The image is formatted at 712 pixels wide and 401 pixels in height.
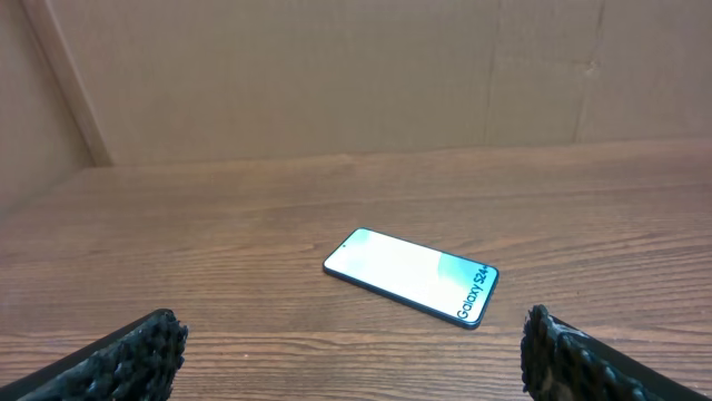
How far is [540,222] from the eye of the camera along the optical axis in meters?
0.409

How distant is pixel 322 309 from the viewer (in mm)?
325

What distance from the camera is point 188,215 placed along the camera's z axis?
0.491 metres

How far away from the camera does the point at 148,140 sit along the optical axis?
64.2 cm

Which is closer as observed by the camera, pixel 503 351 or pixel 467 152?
pixel 503 351

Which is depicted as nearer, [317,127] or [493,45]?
[493,45]

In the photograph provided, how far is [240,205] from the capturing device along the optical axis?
1.649 ft

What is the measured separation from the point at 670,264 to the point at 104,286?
56.2 cm

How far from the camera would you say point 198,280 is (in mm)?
373

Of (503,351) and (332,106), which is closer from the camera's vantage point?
(503,351)

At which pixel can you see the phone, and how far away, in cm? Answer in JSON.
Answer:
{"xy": [411, 276], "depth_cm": 33.9}

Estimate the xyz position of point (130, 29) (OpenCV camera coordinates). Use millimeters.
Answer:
(-348, -263, 549)

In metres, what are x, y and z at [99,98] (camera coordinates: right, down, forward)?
(-0.437, -0.174, 0.607)

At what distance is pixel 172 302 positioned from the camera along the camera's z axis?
1.143 feet

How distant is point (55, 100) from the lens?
0.622m

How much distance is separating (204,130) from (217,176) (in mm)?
93

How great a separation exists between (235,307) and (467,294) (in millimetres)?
211

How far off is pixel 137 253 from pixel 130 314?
0.355 feet
